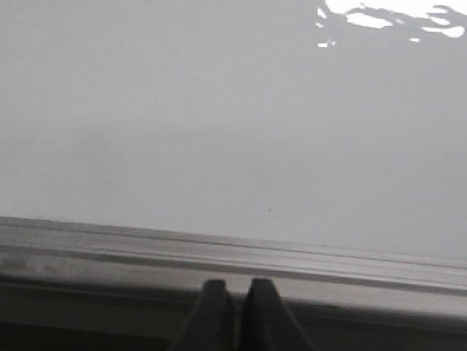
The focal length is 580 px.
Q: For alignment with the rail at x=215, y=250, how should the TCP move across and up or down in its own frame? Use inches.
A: 0.2 to the left and 0.9 down
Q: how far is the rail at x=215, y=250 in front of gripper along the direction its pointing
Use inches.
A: 2.6
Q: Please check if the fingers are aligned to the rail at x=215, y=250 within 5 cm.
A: yes
